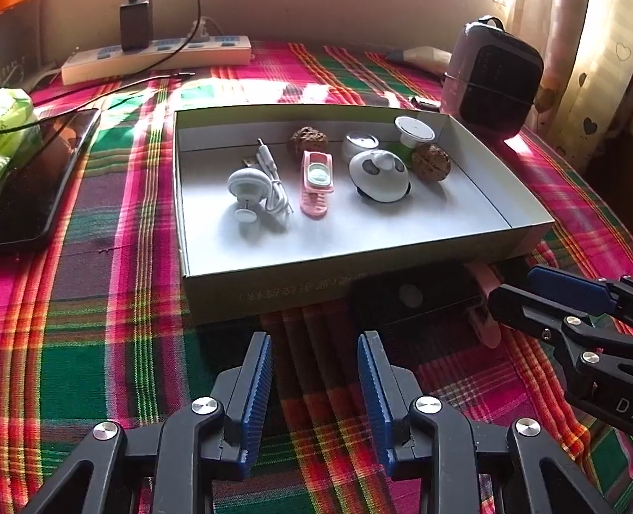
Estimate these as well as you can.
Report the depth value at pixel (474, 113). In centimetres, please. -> 31.9 cm
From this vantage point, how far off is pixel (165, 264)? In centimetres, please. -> 16.1 cm
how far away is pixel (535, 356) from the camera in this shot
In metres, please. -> 0.164 m
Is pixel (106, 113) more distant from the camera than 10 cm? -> yes
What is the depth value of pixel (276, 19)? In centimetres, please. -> 46.4 cm
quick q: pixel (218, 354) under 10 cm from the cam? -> no
